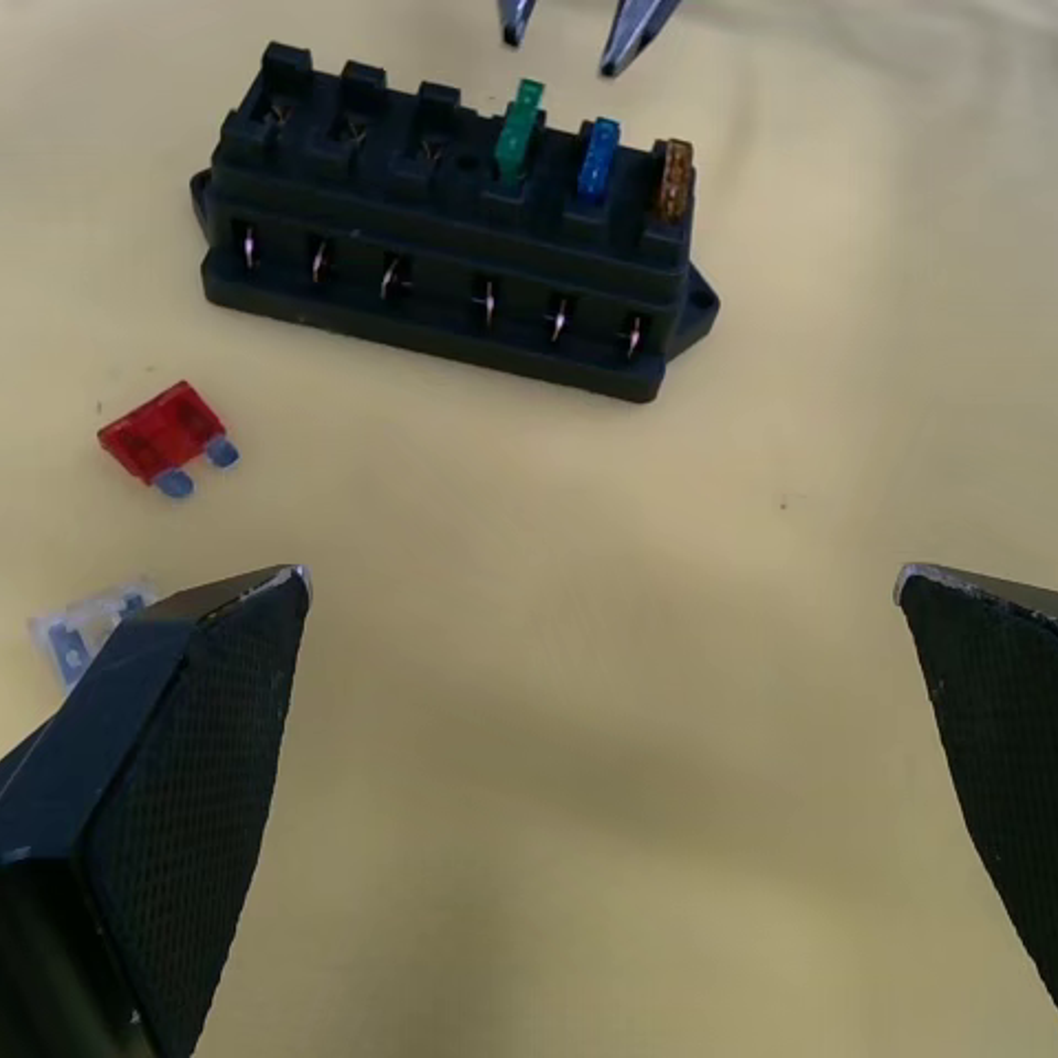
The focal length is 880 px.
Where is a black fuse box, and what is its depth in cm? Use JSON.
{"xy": [360, 210], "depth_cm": 16.8}
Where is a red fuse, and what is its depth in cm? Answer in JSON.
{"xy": [175, 428], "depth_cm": 16.6}
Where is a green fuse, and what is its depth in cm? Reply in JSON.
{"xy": [512, 144], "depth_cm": 16.9}
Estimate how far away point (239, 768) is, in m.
0.080
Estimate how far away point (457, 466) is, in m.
0.179
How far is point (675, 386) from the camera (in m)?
0.195
